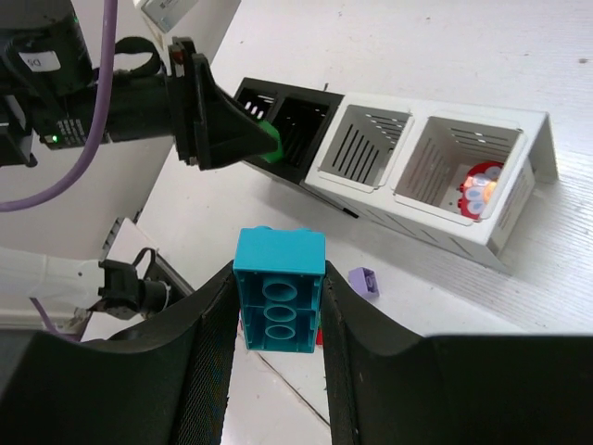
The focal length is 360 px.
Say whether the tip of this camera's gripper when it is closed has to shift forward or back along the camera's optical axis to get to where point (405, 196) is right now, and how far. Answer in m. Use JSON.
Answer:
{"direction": "forward", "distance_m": 0.181}

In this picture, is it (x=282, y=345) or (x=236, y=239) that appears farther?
(x=236, y=239)

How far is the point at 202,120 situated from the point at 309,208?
25.5 centimetres

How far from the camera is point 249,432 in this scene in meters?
0.501

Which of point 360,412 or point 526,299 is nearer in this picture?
point 360,412

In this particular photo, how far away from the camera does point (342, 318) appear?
8.8cm

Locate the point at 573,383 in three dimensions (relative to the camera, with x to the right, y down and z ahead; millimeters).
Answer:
(24, 14, 31)

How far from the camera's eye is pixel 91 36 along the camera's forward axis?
2.378ft

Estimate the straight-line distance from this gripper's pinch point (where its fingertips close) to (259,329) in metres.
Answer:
0.031

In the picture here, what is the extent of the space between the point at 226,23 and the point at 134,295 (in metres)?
0.691

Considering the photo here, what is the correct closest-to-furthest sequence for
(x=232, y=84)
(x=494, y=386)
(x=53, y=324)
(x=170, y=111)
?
(x=494, y=386), (x=170, y=111), (x=232, y=84), (x=53, y=324)

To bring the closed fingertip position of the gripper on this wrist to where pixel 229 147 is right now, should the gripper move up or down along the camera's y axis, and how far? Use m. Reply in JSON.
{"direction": "up", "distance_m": 0.094}

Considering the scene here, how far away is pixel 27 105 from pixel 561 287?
479 mm

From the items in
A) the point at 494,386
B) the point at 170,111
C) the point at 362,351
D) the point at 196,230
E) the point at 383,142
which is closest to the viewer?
the point at 494,386

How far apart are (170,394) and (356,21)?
2.112ft

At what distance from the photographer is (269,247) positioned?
130 millimetres

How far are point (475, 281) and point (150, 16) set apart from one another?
381mm

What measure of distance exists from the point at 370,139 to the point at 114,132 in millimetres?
264

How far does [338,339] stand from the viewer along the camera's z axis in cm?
8.3

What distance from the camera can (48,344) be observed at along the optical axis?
0.120ft

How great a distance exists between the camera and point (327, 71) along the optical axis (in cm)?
59.2

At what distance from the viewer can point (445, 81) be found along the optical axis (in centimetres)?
45.7

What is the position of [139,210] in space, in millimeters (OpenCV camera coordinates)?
(-414, -45, 952)

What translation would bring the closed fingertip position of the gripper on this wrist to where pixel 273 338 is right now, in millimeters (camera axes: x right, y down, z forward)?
(-4, 33, 13)

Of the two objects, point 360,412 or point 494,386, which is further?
point 360,412

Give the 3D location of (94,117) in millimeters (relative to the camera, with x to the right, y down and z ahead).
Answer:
(-151, -82, 268)

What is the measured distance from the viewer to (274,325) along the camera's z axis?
15.1cm
